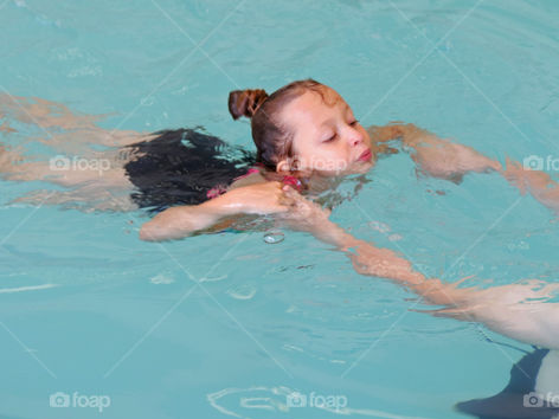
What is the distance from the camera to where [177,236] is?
3.50m

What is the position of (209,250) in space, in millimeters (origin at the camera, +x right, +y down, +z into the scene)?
(-272, 158, 3766)

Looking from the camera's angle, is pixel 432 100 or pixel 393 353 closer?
pixel 393 353

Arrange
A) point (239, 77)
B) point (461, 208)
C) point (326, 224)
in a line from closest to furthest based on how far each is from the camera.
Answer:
1. point (326, 224)
2. point (461, 208)
3. point (239, 77)

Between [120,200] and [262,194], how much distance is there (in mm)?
799

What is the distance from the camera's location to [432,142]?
4.03 m

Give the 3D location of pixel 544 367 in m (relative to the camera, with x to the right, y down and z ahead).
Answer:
(0.82, 0.49, 3.00)

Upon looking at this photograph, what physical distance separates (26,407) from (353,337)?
1145mm

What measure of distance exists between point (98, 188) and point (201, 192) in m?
0.47

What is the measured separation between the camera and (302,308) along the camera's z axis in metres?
3.56

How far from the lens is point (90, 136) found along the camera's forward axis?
422cm

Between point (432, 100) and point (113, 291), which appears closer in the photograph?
point (113, 291)

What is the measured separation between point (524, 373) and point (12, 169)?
2188mm

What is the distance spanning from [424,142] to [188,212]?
1.16 meters

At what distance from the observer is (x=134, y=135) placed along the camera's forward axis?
4.25 meters

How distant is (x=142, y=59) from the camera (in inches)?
187

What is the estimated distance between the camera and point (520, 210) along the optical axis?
3.89m

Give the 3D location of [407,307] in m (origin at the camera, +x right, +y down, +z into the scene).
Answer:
(0.46, 0.35, 3.46)

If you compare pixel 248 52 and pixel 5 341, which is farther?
pixel 248 52

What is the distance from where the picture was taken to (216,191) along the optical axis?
12.3 feet

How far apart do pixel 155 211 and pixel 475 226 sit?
4.14 feet

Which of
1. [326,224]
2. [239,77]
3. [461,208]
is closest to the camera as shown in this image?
[326,224]

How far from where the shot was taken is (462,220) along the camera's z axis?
12.7ft
